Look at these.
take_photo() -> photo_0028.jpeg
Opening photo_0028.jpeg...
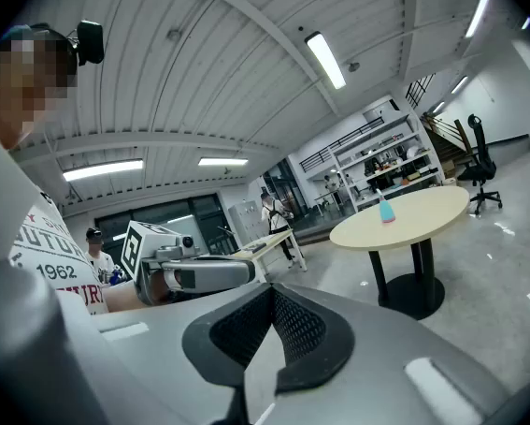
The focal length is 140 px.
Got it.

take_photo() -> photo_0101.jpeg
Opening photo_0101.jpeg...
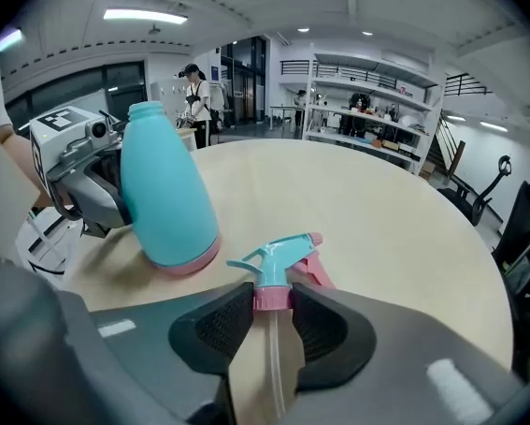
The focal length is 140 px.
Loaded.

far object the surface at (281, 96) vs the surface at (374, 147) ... The surface at (281, 96)
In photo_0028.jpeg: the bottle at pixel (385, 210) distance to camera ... 2.2 ft
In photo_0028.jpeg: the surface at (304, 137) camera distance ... 11.5 ft
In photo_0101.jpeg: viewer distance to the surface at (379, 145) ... 5.3 ft
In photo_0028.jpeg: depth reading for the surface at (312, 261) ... 8.4 ft
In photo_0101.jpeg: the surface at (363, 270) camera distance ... 0.5 ft
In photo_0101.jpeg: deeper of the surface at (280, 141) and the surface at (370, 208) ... The surface at (280, 141)
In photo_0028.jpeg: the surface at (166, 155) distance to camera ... 7.5 ft
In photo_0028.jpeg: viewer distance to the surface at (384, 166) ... 7.4 ft
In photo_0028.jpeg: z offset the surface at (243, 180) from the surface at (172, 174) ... 7.0 ft
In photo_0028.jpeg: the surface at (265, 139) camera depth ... 10.8 ft
